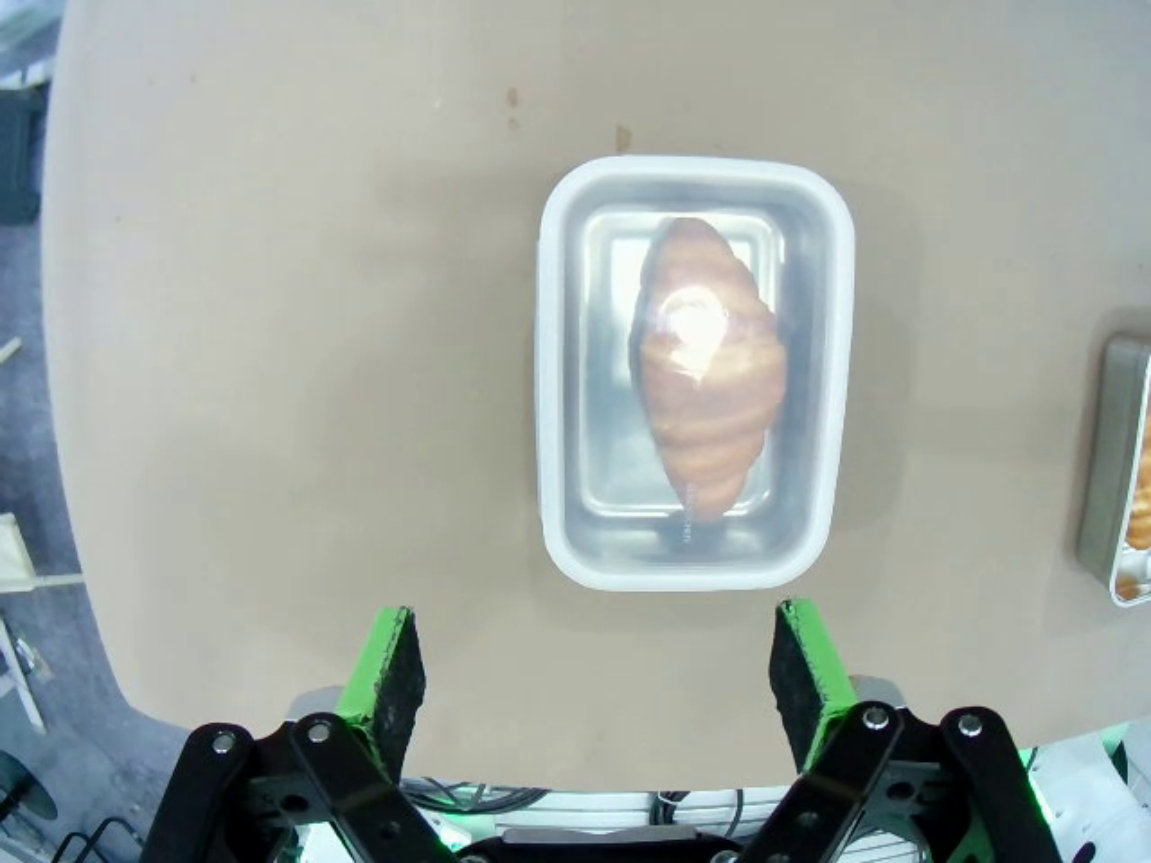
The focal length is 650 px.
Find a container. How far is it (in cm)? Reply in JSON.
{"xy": [621, 531], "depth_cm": 35.1}
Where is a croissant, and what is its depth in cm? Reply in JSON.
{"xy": [709, 358], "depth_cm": 28.0}
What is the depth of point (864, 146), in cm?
29.0
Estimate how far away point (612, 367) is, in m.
0.327
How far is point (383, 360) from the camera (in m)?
0.329
